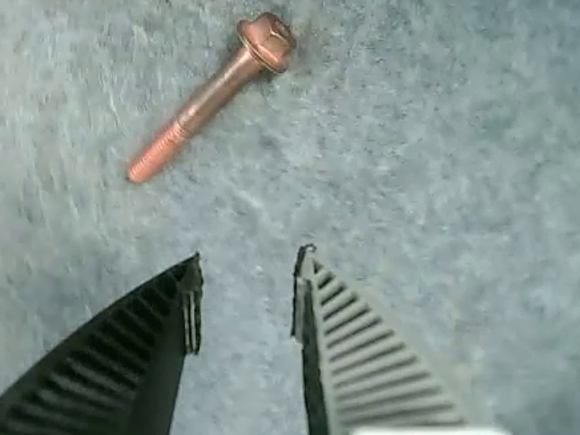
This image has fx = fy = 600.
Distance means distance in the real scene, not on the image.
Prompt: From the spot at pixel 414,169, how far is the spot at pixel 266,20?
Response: Looks like 6.9 centimeters.

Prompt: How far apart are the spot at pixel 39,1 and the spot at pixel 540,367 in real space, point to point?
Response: I get 21.8 centimeters.

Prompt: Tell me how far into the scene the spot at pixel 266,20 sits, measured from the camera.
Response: Approximately 19.0 centimeters.

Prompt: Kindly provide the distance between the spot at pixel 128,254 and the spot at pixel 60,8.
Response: Roughly 9.5 centimeters.

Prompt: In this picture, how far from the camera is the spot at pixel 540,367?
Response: That's 22.1 centimeters.

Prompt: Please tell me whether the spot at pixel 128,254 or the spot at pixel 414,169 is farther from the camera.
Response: The spot at pixel 128,254.

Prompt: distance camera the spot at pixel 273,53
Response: Depth: 19.4 centimeters.

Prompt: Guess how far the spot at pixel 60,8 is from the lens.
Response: It's 20.3 centimeters away.

